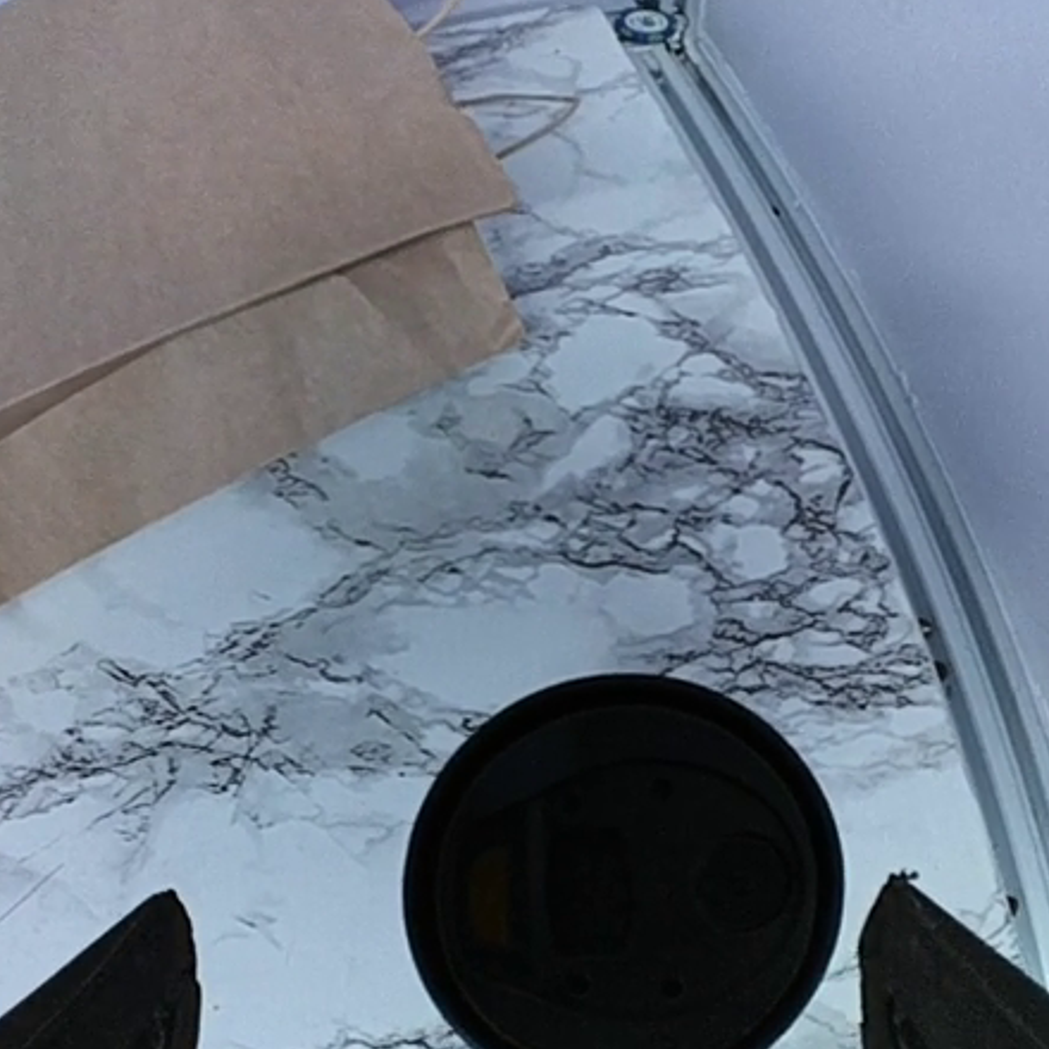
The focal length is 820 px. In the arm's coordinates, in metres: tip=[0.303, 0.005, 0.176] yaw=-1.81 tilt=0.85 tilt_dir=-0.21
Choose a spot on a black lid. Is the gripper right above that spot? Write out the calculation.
Black lid: pixel (623, 873)
Going straight down, the gripper lands at: (540, 922)
Error right in the image ≈ 0.015 m
Error up in the image ≈ 0.008 m
Image right, in the arm's axes = (cos(yaw), sin(yaw)) = (cos(-1.81), sin(-1.81)) = (-0.237, -0.972)
Image up, in the arm's axes = (-sin(yaw), cos(yaw)) = (0.972, -0.237)
Move = error right × image right + error up × image up = 0.015 × (-0.237, -0.972) + 0.008 × (0.972, -0.237) = (0.004, -0.016) m
Goal = tip + move = (0.303, 0.005) + (0.004, -0.016) = (0.307, -0.011) m
Length of the move = √(0.004² + (-0.016)²) = 0.016 m
Lined up (within 0.02 m)? 0.016 < 0.02, so yes
